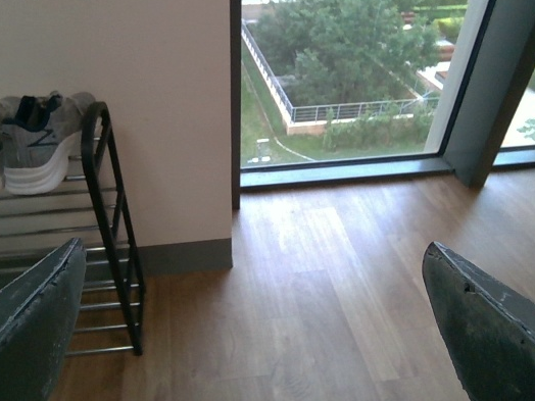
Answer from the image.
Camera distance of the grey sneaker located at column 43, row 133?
55.6 centimeters
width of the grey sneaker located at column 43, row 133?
10.0 centimeters
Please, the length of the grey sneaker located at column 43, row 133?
15.8 centimeters
